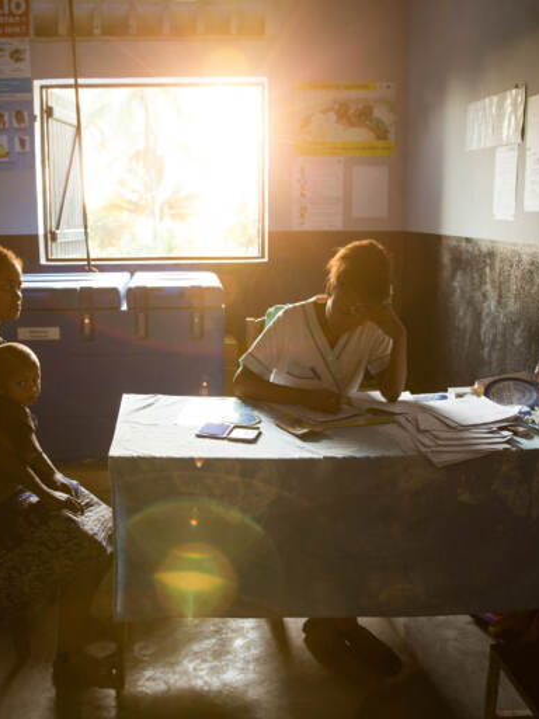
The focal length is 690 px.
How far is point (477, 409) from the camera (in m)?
2.113
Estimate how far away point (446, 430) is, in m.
1.986
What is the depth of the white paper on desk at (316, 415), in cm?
214.1
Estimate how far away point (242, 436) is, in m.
1.968
